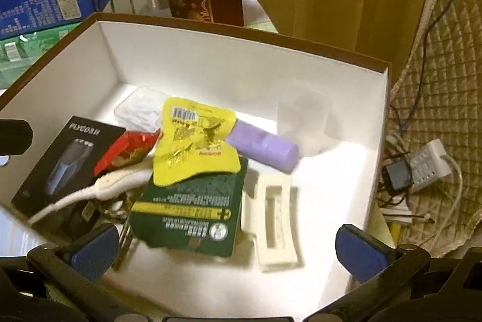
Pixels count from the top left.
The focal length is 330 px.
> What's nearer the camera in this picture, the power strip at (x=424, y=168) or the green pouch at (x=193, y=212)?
the green pouch
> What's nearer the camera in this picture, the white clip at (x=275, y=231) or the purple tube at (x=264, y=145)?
the white clip
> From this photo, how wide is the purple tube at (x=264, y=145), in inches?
1.3 in
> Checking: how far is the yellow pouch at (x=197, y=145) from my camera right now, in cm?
32.3 cm
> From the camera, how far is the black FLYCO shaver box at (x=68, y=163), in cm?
31.3 cm
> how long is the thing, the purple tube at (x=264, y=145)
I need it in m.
0.078 m
